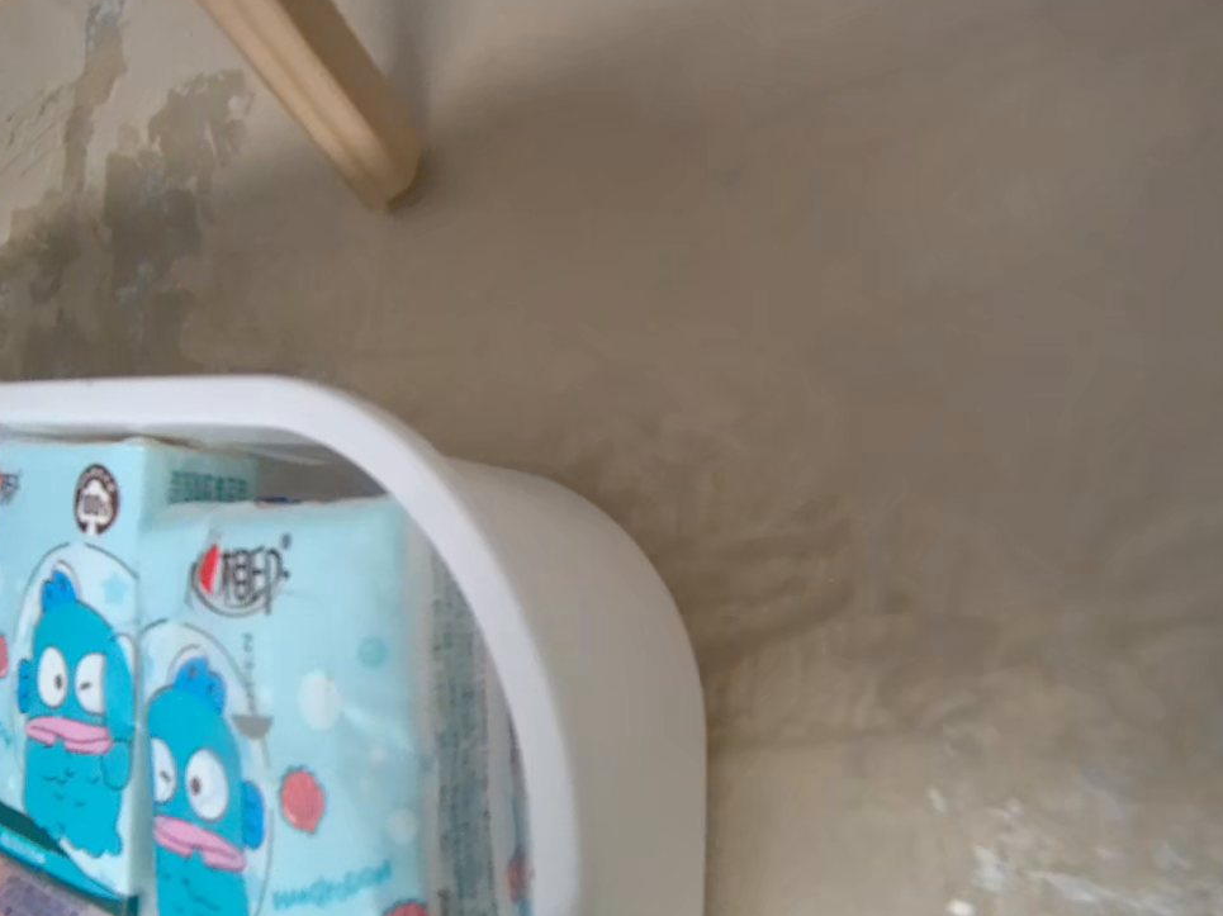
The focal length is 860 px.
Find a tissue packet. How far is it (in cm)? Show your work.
Position in the image: (75, 497)
Edge pixels: (22, 863), (132, 439)
Size in pixels = √((132 − 22)² + (863 − 439)²) = 438 px
Actual size ≈ 7.9 cm
Distance = focal length × actual size ÷ size in pixels = 860 × 7.9 ÷ 438 = 15.5 cm
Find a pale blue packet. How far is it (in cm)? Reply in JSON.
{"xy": [328, 725], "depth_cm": 11.7}
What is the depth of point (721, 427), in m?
0.152
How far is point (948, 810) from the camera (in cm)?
13.7
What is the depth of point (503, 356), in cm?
17.4
